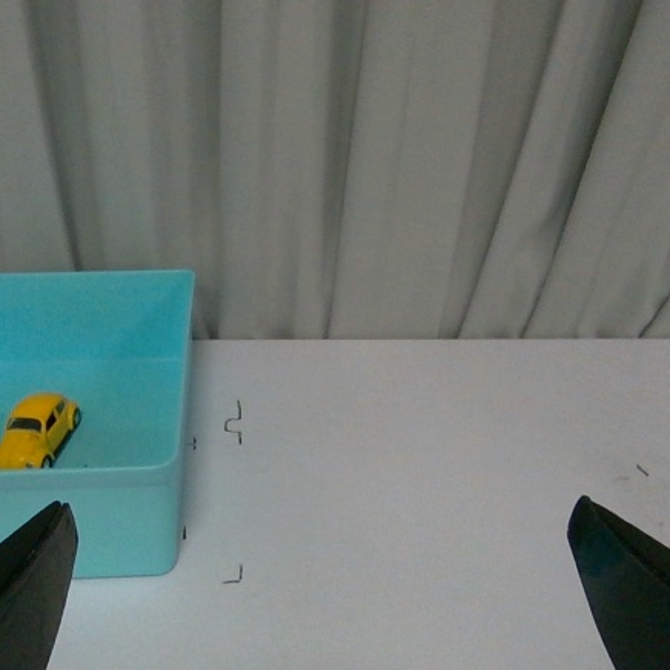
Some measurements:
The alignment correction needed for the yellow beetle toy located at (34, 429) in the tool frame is 17.9 cm left and 19.9 cm down.
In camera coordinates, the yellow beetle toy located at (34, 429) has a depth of 46.9 cm.
